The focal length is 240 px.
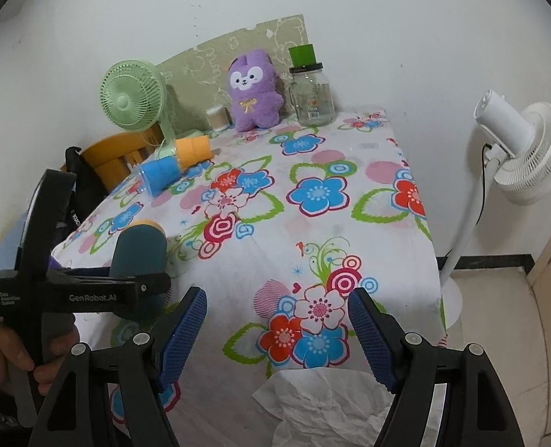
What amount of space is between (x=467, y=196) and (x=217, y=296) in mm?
827

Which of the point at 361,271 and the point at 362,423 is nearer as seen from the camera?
the point at 362,423

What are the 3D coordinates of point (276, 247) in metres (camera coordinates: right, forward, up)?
(0.001, 0.241, -0.025)

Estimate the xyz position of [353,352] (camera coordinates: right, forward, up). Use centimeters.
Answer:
(5.5, 14.3, -9.1)

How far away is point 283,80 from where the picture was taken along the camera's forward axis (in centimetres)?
55.7

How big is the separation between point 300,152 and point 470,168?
1.936ft

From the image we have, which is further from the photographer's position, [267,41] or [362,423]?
[267,41]

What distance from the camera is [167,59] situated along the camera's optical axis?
55.9cm

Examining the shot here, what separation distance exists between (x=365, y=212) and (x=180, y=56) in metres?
0.712

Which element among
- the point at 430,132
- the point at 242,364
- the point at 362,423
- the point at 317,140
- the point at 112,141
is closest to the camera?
the point at 362,423

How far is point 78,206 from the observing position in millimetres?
829

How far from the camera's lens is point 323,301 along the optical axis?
7.13 inches

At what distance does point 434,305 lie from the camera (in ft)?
0.487

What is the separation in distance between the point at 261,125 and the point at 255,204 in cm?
33.4

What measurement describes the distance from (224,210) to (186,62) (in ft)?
1.897

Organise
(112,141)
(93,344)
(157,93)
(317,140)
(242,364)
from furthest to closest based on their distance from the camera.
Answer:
(112,141), (157,93), (317,140), (93,344), (242,364)

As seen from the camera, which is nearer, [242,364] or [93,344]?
[242,364]

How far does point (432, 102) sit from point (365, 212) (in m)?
0.505

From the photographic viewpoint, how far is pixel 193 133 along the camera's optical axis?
656 mm

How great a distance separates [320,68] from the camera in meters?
0.406

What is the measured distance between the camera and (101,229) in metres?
0.401

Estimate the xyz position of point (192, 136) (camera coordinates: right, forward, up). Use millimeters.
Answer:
(-250, 646, 263)

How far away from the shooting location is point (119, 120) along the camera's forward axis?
0.505 m
